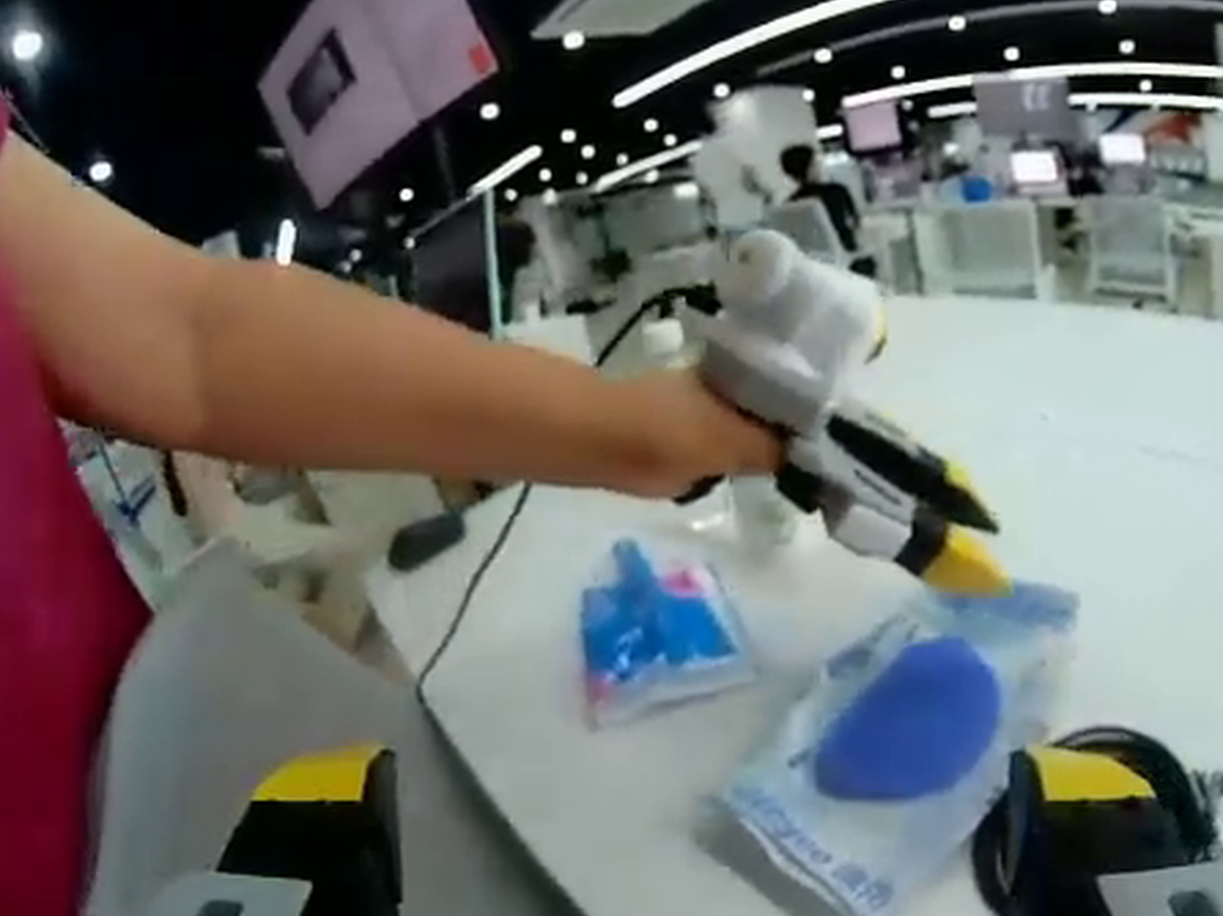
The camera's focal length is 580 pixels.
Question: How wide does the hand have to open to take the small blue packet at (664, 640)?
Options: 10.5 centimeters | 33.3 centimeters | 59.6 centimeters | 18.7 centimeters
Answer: 10.5 centimeters

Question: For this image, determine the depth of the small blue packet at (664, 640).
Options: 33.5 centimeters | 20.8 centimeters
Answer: 33.5 centimeters

